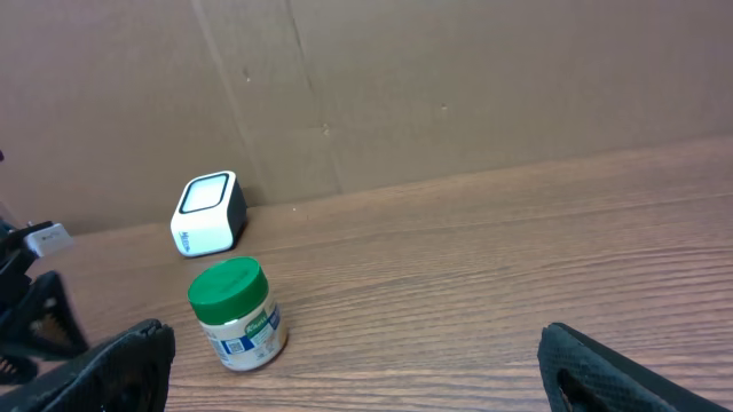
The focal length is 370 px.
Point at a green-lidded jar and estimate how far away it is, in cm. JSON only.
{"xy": [233, 302], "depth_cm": 30.3}
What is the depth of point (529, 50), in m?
0.52
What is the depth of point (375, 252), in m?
0.47
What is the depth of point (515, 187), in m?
0.53
